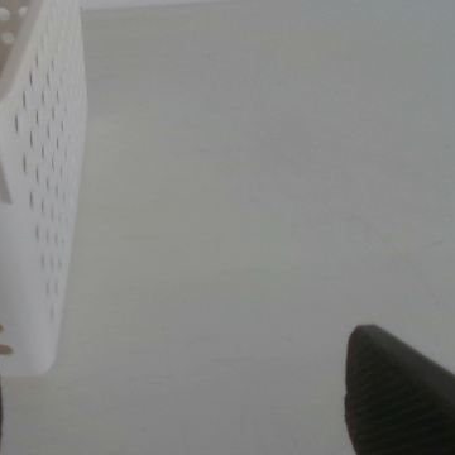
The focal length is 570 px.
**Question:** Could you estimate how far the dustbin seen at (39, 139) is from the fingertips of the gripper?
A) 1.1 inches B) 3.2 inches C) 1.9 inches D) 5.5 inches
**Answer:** D)

